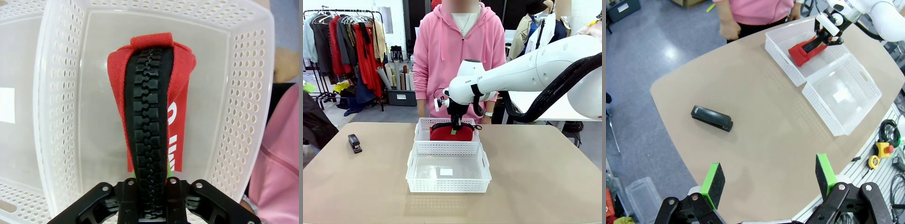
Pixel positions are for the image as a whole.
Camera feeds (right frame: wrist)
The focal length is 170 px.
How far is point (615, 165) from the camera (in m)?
1.12
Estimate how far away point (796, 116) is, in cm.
53.3
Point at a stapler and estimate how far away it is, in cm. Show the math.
Location: (712, 118)
Endpoints: (692, 109), (732, 125)
Size in the image = √((732 − 692)² + (125 − 109)²) = 43 px
Physical size ≈ 11.9 cm
Depth = focal length × physical size ÷ size in the image = 170 × 11.9 ÷ 43 = 47.0 cm
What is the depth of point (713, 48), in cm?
165.1
